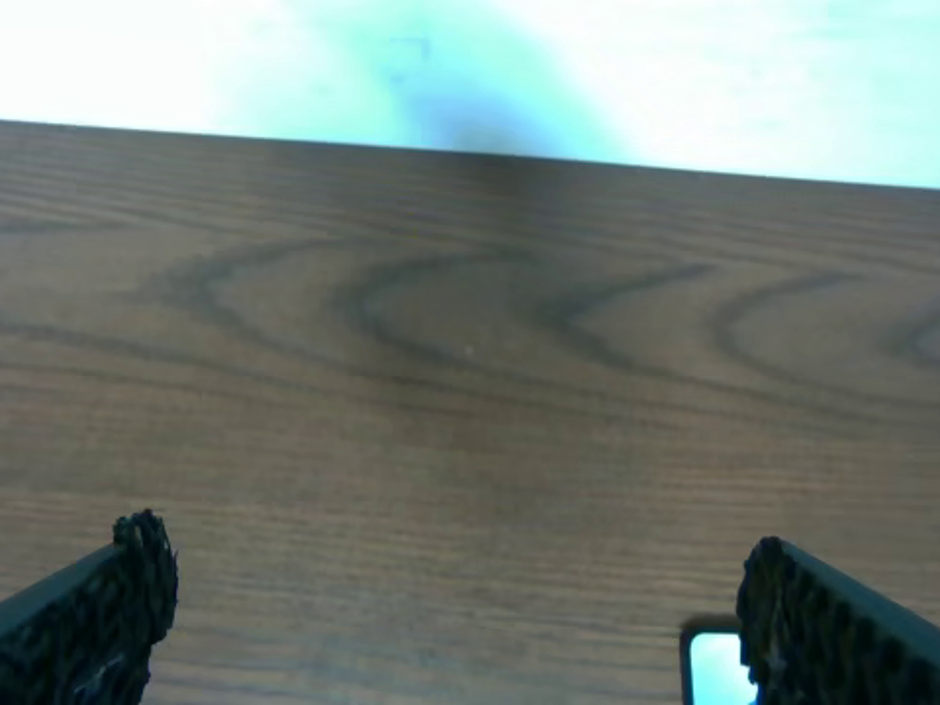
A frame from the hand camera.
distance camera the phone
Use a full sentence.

From the viewpoint of this photo, the phone is 28.1 centimetres away.

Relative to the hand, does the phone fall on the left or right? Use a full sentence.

With respect to the fingers, the phone is located on the right.

